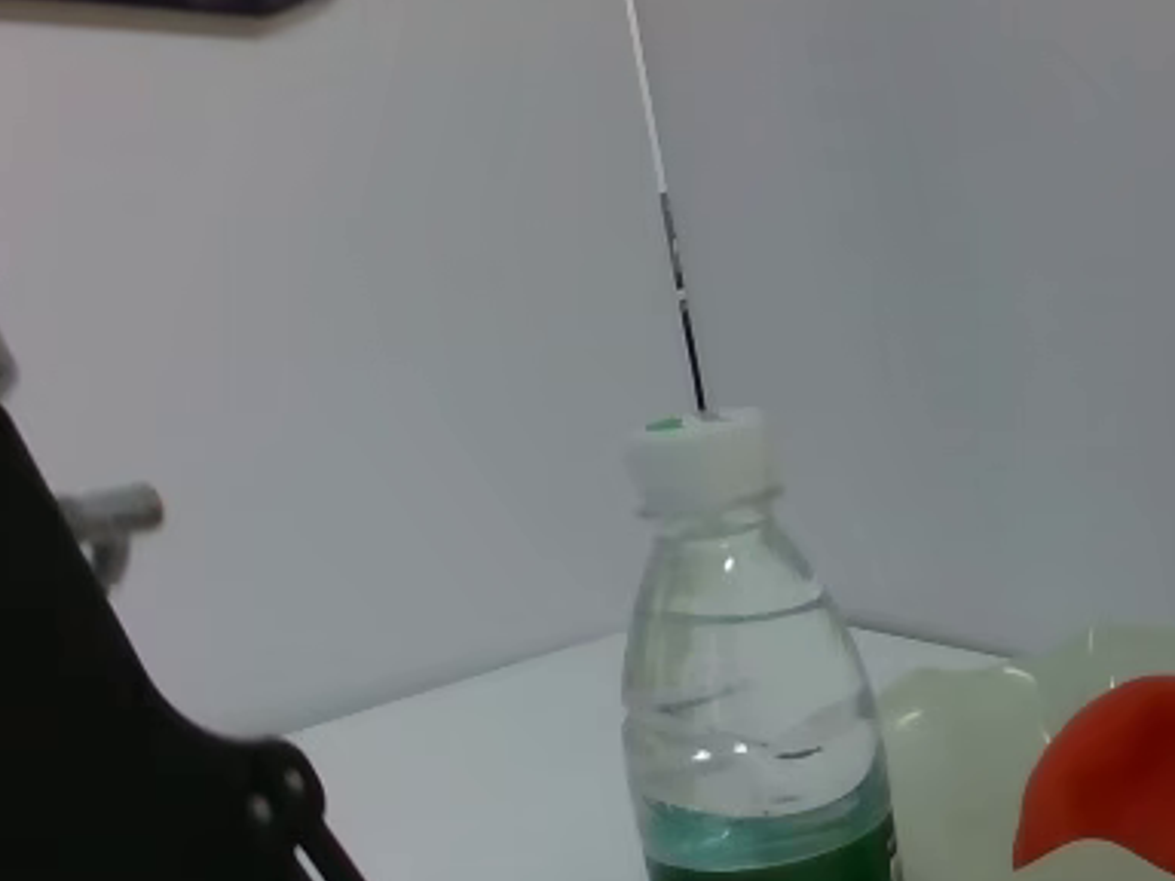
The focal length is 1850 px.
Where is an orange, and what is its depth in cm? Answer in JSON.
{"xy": [1161, 784], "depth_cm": 50.0}
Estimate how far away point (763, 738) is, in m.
0.403
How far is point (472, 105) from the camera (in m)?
0.941
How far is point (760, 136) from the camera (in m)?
0.911
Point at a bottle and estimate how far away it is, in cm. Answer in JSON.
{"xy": [769, 864], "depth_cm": 40.6}
